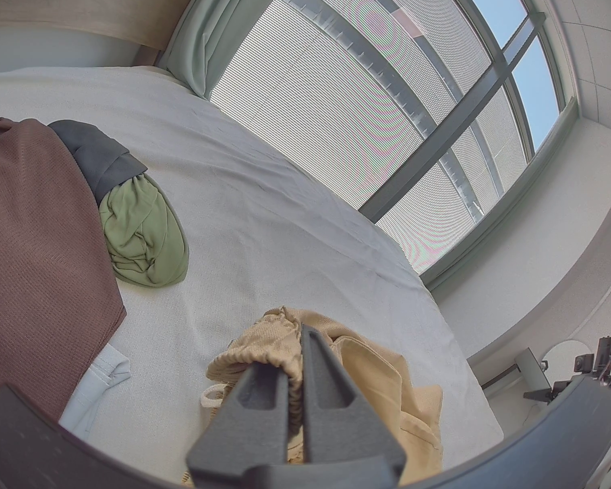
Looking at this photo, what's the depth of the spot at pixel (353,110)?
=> Approximately 107.3 cm.
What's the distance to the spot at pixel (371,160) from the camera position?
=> 132.5 cm.
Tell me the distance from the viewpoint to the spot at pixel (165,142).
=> Close to 34.5 cm.
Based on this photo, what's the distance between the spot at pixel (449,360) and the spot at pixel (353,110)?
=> 132.0 cm or so.
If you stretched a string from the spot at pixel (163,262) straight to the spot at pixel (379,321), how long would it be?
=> Around 47.4 cm.
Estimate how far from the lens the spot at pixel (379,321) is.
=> That's 48.8 cm.
